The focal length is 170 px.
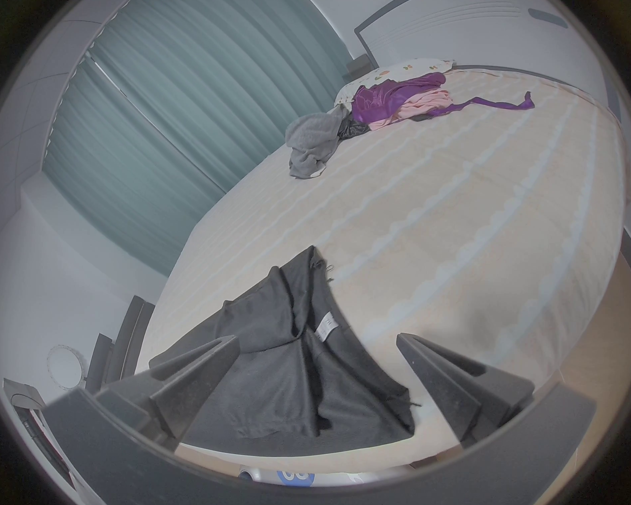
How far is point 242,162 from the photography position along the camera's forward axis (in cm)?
135.9

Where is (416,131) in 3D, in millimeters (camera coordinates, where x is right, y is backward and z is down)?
(215, -289, -257)

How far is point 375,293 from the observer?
0.17 metres

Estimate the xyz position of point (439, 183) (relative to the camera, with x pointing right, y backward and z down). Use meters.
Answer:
(0.164, -0.190, -0.090)

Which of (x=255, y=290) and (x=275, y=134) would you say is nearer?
(x=255, y=290)

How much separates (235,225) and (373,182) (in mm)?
461

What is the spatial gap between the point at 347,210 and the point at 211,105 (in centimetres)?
154.9

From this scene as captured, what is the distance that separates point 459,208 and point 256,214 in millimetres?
475

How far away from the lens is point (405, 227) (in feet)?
0.61

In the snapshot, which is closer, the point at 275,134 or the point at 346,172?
the point at 346,172

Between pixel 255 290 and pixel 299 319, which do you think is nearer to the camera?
pixel 299 319

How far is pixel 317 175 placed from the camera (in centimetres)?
40.0

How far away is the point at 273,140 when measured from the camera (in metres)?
1.30

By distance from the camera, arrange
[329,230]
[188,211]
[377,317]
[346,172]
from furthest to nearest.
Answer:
[188,211] → [346,172] → [329,230] → [377,317]

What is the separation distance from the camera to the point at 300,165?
0.39m

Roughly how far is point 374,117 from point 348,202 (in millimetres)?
315

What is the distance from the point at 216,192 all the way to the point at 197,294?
1432 mm

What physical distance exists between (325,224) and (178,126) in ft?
5.45

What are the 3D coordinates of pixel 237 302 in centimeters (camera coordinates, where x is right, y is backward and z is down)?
(-12.9, -26.5, 8.3)

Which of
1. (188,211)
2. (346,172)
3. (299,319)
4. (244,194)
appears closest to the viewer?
(299,319)

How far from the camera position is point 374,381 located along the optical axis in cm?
11.2

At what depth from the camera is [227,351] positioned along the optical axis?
0.253 ft

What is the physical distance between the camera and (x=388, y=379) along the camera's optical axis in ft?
0.36
